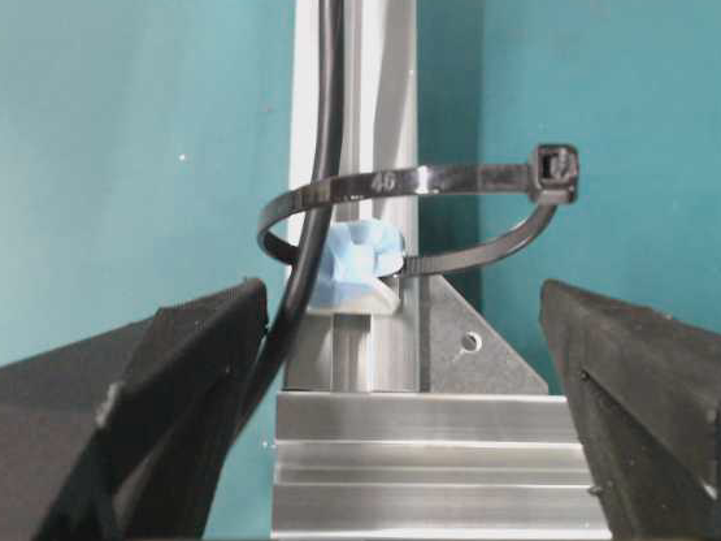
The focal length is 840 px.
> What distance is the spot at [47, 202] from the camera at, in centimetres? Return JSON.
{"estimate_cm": 21.7}
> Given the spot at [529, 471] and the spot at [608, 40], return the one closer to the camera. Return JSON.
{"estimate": "spot at [529, 471]"}
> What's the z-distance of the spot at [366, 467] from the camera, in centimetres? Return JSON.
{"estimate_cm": 17.4}
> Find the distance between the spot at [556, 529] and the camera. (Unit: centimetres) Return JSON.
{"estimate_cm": 17.2}
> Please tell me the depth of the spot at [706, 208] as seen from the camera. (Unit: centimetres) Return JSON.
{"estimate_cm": 22.8}
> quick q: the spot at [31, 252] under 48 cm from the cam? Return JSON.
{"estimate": true}
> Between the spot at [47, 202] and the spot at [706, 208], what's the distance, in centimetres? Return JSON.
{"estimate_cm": 17.4}
